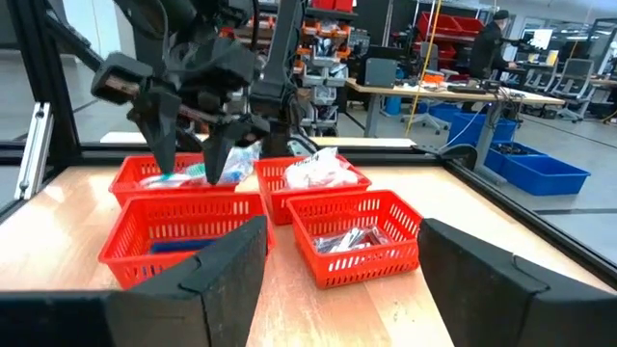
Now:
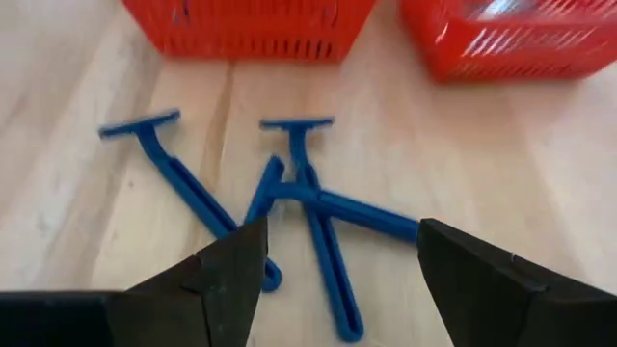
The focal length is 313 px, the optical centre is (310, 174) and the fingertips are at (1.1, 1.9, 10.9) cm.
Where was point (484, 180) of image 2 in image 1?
out of view
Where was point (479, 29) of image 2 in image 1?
[334, 258]
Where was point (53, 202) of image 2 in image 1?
out of view
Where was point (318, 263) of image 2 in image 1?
out of view
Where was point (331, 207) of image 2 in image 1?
out of view
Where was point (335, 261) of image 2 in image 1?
out of view
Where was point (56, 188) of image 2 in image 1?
out of view
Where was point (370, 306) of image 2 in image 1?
out of view
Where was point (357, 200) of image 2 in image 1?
out of view
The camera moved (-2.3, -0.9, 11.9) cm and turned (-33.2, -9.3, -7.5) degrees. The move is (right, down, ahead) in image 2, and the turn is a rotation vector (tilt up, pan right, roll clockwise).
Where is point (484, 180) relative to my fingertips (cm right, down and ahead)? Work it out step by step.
Match in image 1: out of view, so can't triangulate
Depth: about 18.2 cm
Right of the camera = (x - centre x) * depth / focal length = (484 - 310) * 18.2 / 313 = 10.1 cm
Down from the camera = (y - centre y) * depth / focal length = (180 - 174) * 18.2 / 313 = 0.3 cm
Offset = (right, down, depth) - fingertips = (10.1, 0.3, 18.2) - (1.1, 1.9, 10.9) = (9.0, -1.6, 7.3) cm
Would closing now pinch that exact spot? no
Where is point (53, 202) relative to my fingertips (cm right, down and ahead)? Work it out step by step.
Match in image 1: out of view, so can't triangulate
Depth: about 15.1 cm
Right of the camera: about -12.6 cm
Down from the camera: about 1.4 cm
Offset = (right, down, depth) - fingertips = (-12.6, 1.4, 15.1) - (1.1, 1.9, 10.9) = (-13.7, -0.5, 4.2) cm
Would closing now pinch that exact spot? no
